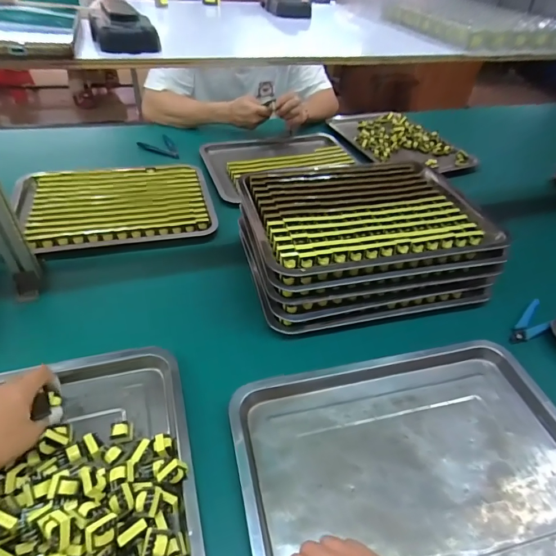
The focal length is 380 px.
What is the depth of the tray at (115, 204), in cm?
78.5
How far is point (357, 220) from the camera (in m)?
0.63
